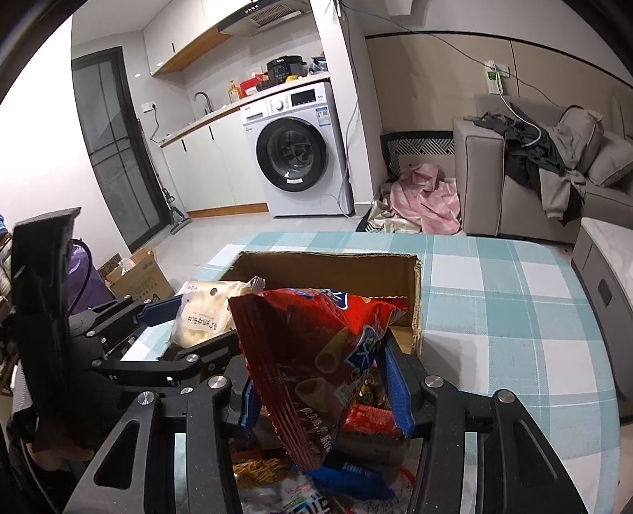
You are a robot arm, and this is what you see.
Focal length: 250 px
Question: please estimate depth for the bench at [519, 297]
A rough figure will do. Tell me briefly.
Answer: The camera is 0.3 meters from the bench at [519, 297].

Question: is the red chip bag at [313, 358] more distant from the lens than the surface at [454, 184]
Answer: No

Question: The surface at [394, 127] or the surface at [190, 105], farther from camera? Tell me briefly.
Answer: That's the surface at [190, 105].

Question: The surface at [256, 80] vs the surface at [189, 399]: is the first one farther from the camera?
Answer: Yes

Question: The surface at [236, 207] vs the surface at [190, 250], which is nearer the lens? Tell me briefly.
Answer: It looks like the surface at [190, 250] is nearer.

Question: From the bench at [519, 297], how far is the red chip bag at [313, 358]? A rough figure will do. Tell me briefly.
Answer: Around 0.4 meters.

